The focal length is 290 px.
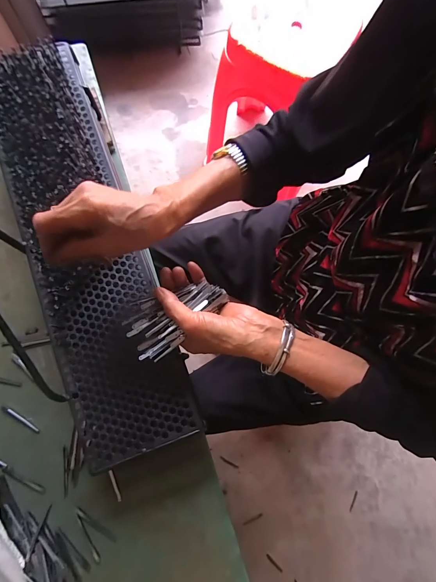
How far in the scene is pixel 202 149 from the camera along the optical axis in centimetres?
125.6

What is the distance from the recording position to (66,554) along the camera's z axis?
1.153 feet

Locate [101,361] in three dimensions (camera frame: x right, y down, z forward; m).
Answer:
(-0.145, 0.089, 0.356)

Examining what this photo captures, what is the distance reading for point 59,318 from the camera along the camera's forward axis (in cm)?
36.8

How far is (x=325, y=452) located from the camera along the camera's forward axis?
953 mm

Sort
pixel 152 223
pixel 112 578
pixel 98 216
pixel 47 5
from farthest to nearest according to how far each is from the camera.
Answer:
pixel 47 5 > pixel 112 578 > pixel 152 223 > pixel 98 216

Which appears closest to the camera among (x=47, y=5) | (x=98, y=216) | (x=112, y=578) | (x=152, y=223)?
(x=98, y=216)

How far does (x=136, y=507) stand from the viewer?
0.37 meters

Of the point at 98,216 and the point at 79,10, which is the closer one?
the point at 98,216

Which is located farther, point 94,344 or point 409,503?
point 409,503

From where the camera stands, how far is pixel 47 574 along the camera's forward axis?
34.0 centimetres

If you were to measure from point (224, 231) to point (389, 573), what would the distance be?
1.15 metres

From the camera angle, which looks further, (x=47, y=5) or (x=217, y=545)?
(x=47, y=5)

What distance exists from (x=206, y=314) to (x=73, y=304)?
18.7 cm

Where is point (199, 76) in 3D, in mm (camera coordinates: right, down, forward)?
(-83, -1014, 1467)

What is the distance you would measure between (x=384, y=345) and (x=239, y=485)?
813 millimetres

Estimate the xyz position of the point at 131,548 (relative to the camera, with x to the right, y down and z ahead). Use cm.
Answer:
(-11.5, 34.5, 36.1)

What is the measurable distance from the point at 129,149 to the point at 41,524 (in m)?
1.24

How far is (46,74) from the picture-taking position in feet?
1.43

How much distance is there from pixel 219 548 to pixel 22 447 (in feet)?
0.99

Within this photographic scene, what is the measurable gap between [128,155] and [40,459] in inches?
44.95

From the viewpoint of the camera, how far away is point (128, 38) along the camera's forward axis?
1.26m

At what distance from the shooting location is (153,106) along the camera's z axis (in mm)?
1302
